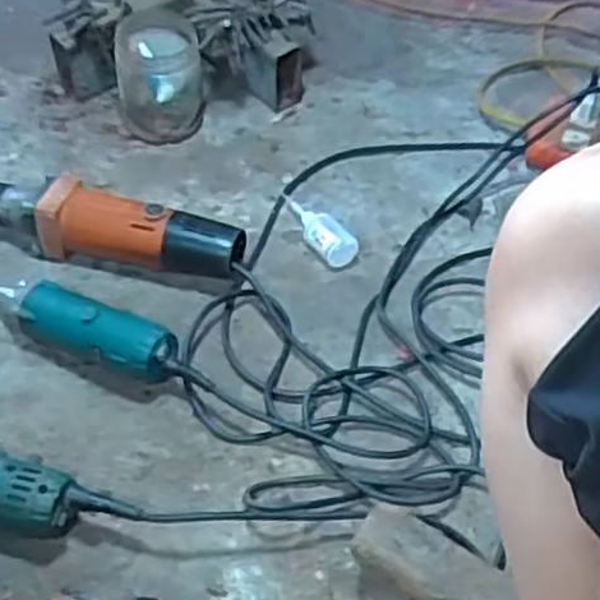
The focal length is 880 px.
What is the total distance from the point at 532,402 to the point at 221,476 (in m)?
0.433

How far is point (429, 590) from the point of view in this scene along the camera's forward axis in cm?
60.5

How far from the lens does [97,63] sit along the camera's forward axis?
41.77 inches

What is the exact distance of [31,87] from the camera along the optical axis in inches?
44.24

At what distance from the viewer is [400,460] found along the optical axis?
732 mm

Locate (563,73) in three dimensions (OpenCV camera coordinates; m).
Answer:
(0.343, -0.293, 1.132)

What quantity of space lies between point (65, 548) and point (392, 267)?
0.423 metres

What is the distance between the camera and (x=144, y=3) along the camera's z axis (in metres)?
1.072

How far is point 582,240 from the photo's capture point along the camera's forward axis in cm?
33.6

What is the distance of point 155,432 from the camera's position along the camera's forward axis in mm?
759

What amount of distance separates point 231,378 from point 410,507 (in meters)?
0.202

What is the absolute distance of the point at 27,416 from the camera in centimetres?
76.6

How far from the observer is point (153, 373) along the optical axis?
78.3 cm

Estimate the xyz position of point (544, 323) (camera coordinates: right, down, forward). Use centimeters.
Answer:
(9.7, 0.9, 34.2)

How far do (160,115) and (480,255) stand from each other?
16.40 inches

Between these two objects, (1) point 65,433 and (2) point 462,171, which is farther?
(2) point 462,171

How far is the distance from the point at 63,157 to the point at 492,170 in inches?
19.55

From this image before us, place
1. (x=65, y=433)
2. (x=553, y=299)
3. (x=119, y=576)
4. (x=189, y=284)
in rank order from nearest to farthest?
(x=553, y=299), (x=119, y=576), (x=65, y=433), (x=189, y=284)

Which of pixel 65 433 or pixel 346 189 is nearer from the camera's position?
pixel 65 433

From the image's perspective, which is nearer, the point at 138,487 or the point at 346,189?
the point at 138,487

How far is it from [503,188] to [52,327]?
0.519 meters

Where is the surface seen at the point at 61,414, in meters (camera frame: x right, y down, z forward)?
(-0.207, 0.100, 0.774)

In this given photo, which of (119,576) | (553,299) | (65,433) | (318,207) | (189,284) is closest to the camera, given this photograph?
(553,299)
